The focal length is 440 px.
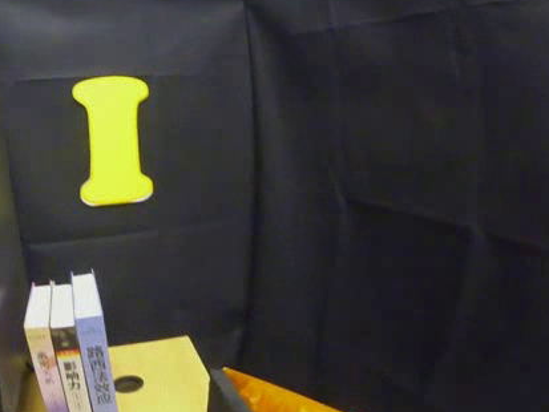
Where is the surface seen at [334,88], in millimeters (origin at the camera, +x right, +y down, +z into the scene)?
(138, -263, 845)

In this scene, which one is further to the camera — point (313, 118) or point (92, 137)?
point (313, 118)

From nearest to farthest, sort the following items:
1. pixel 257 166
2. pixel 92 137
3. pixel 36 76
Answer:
pixel 36 76
pixel 92 137
pixel 257 166

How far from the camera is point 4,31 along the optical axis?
652mm

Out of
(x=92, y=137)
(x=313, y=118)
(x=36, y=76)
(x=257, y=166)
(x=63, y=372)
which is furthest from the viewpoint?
(x=257, y=166)

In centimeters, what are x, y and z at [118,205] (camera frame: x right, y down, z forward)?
(-33.0, -0.1, 86.2)

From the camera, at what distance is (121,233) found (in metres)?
0.877

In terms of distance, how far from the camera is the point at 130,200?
876 millimetres

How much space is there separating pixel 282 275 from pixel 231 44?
0.628 m

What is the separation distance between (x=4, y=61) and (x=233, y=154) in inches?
22.17

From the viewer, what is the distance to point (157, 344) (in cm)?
78.7

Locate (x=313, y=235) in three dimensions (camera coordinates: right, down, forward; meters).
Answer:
(0.088, 0.073, 0.944)

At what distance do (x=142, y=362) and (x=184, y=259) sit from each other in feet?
1.053

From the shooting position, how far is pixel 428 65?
26.94 inches

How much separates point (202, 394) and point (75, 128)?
630mm

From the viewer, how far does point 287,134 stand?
95.9 cm

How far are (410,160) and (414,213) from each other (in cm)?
10.5

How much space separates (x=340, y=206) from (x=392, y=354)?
35.9 cm

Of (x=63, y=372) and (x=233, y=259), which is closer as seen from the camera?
(x=63, y=372)

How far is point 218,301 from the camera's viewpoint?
105.2 cm

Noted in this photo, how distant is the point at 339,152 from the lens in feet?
2.853

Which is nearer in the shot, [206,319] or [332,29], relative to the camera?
[332,29]

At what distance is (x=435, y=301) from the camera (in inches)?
28.93
